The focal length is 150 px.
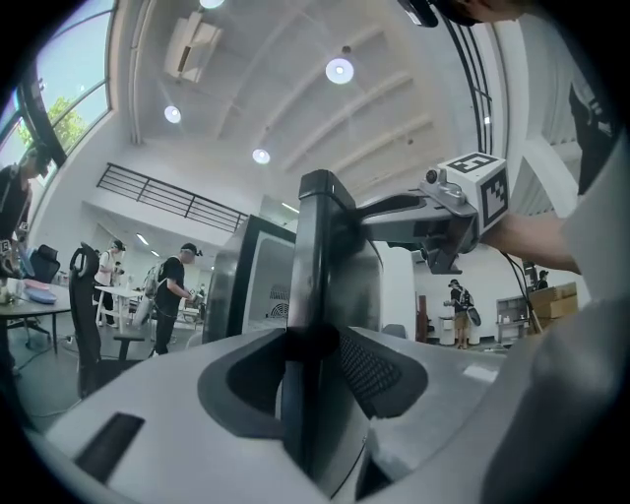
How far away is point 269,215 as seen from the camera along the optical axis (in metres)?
5.235

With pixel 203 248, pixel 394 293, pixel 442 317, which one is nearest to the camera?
pixel 394 293

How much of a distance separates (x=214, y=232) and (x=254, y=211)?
1539mm

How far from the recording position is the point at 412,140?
3.565 m

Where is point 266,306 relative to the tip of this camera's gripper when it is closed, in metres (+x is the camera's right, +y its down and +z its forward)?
(-0.151, 0.107, 0.307)

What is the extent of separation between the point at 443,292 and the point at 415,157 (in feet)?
14.747

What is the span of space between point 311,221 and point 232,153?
5.985 m

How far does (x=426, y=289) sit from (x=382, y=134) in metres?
4.923

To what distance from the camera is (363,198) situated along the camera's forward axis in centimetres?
631.4

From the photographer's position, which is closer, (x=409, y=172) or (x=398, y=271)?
(x=398, y=271)

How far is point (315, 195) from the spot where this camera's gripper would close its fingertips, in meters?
0.104

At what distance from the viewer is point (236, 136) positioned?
12.562 feet

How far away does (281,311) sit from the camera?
17.49 inches

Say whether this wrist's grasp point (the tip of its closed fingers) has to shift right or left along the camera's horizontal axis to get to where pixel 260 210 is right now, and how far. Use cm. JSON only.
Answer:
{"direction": "left", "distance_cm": 191.6}

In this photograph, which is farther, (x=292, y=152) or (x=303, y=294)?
(x=292, y=152)

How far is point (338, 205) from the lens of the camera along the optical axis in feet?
0.428

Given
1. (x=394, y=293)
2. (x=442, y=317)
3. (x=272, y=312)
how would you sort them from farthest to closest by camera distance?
1. (x=442, y=317)
2. (x=394, y=293)
3. (x=272, y=312)

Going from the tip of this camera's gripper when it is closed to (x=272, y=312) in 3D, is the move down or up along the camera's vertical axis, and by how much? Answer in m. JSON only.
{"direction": "down", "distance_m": 0.128}

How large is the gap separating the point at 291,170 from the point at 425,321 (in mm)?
6524

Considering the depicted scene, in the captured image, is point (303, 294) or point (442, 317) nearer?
point (303, 294)

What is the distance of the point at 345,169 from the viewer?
5.168m

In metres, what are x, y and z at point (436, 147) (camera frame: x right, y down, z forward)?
(4.039, -3.511, 3.463)

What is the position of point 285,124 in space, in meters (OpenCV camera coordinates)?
(-0.872, -3.946, 3.682)

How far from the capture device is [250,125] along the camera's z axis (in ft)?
11.662

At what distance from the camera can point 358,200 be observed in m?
6.460

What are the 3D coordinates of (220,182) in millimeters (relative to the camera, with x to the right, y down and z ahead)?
(-2937, -2220, 3978)

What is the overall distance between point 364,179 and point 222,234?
5483 millimetres
